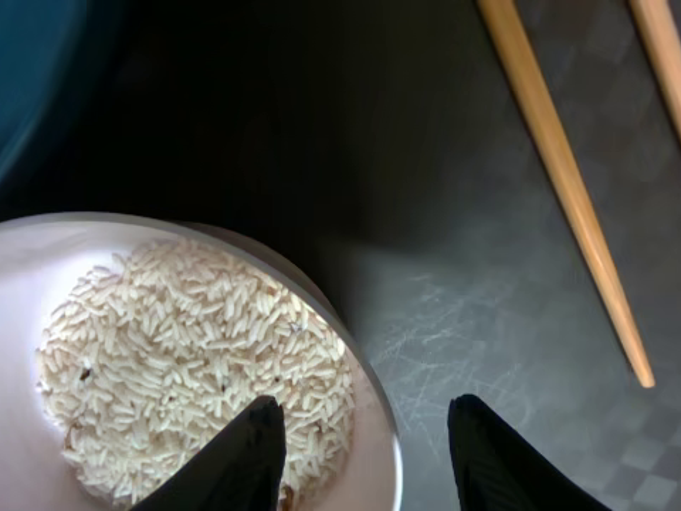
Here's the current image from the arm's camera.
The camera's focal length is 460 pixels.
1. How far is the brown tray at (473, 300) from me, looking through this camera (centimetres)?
13.9 centimetres
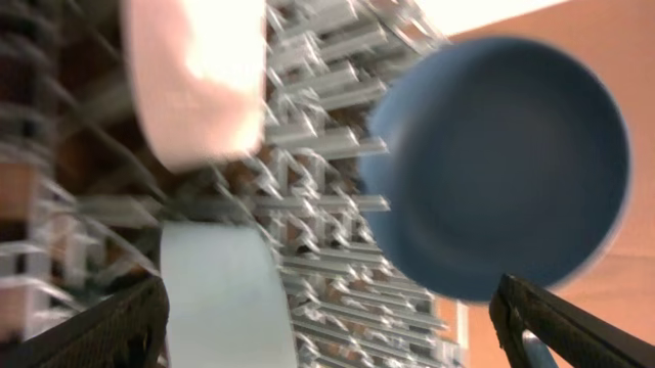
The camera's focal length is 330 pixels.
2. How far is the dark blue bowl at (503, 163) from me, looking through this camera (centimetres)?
27.2 centimetres
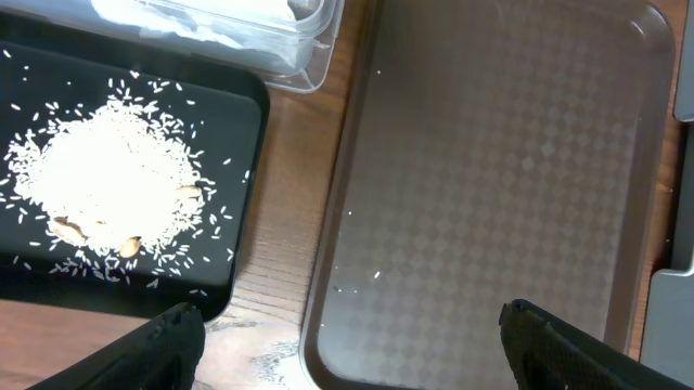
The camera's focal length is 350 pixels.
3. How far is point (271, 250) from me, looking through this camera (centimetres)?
29.2 centimetres
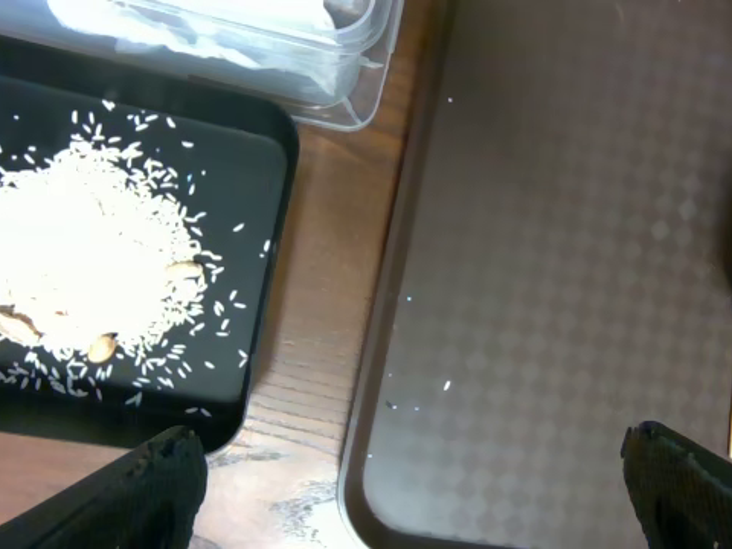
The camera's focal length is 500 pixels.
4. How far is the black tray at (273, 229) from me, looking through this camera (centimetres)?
29.8 centimetres
